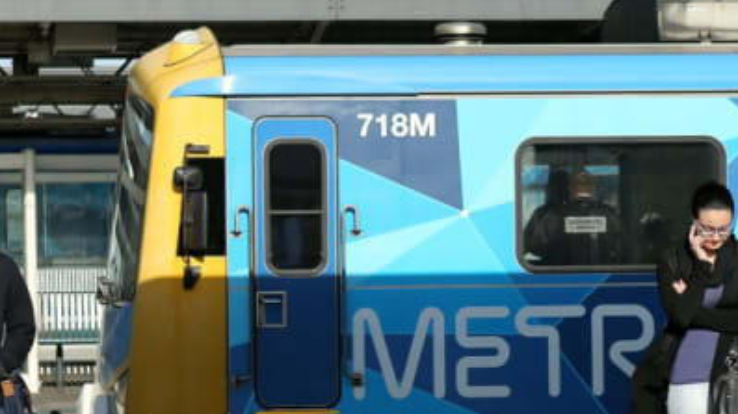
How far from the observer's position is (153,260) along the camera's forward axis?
9.05m

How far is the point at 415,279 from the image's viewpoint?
9226 millimetres

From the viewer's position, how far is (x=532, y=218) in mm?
9366

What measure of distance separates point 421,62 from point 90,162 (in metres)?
11.0

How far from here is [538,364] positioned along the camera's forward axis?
932cm

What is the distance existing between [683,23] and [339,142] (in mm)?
2190

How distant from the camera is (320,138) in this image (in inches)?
362

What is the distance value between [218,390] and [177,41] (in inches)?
78.3

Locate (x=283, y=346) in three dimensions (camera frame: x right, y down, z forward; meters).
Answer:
(-0.46, 0.76, 9.10)

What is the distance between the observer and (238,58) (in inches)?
361

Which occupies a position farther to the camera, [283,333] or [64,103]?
[64,103]

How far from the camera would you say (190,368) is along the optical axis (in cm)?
900

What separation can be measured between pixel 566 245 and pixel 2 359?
158 inches

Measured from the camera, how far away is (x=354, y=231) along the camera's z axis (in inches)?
362

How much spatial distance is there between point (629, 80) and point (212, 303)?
2652 mm

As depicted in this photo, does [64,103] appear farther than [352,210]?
Yes

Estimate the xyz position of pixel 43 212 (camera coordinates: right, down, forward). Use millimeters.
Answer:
(-3886, 66, 19849)

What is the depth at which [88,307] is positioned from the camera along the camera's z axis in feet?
65.6

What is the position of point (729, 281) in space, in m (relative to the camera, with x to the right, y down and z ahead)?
(1.36, 0.28, 6.49)

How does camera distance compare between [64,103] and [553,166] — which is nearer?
[553,166]

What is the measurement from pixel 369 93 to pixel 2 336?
3.49 meters
